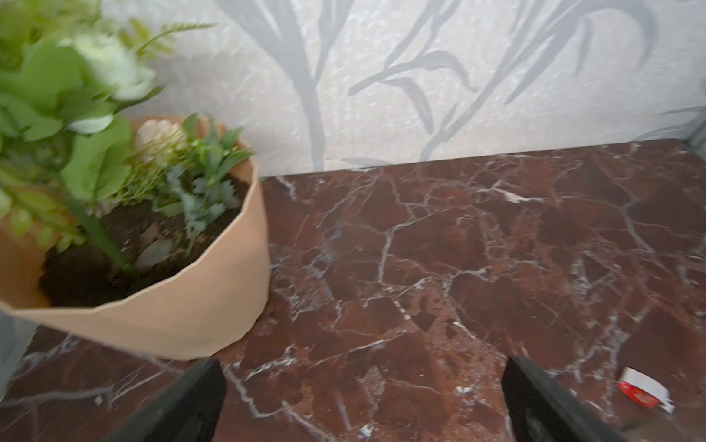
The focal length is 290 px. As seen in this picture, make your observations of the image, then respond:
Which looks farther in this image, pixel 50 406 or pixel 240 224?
pixel 50 406

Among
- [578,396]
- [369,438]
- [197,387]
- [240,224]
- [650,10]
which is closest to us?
[197,387]

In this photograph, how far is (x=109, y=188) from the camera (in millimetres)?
231

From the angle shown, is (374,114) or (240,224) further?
(374,114)

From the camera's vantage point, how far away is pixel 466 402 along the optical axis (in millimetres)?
323

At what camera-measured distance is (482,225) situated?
0.46 m

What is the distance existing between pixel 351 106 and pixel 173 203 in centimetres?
30.2

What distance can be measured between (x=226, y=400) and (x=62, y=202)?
229mm

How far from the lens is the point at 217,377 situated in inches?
3.78

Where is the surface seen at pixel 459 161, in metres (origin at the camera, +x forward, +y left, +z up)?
(0.544, -0.202, 0.107)

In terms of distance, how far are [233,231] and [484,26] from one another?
0.43 m

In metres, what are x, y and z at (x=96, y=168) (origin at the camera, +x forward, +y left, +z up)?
(0.213, 0.183, 0.036)

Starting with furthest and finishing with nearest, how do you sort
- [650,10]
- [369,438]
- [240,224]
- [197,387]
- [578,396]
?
[650,10] > [578,396] > [369,438] > [240,224] > [197,387]

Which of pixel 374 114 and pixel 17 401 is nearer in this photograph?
pixel 17 401

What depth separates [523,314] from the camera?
37.8 centimetres

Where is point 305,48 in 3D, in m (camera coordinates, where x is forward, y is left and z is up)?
(0.389, 0.065, 0.219)

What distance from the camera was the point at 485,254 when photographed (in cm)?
42.8

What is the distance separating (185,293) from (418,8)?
1.337 feet

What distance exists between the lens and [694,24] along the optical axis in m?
0.44

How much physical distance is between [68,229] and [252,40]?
0.28m

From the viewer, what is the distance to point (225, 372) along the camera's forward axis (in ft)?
1.11

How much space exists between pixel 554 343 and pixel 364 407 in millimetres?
242

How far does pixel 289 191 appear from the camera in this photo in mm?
494
